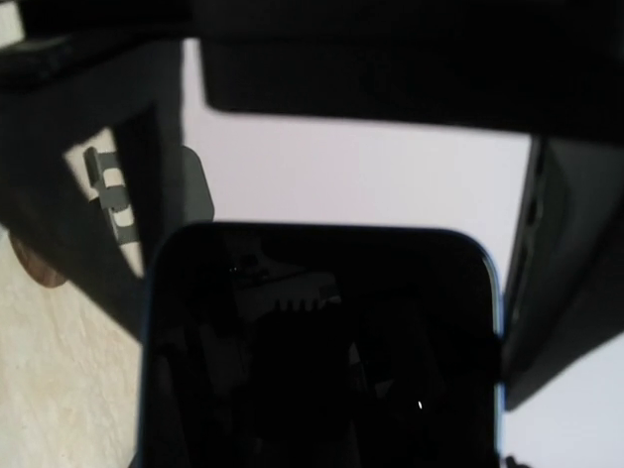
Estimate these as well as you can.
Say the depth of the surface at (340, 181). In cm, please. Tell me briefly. Approximately 71 cm.
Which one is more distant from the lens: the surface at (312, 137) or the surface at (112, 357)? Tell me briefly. That's the surface at (312, 137).
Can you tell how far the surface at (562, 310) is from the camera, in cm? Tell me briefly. That's 7 cm.
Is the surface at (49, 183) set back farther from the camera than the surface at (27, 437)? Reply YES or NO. NO
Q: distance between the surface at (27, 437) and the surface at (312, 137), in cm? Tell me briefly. My estimate is 54 cm.
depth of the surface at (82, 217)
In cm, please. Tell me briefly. 9 cm.
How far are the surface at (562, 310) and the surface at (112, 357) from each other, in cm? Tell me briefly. Roughly 43 cm.
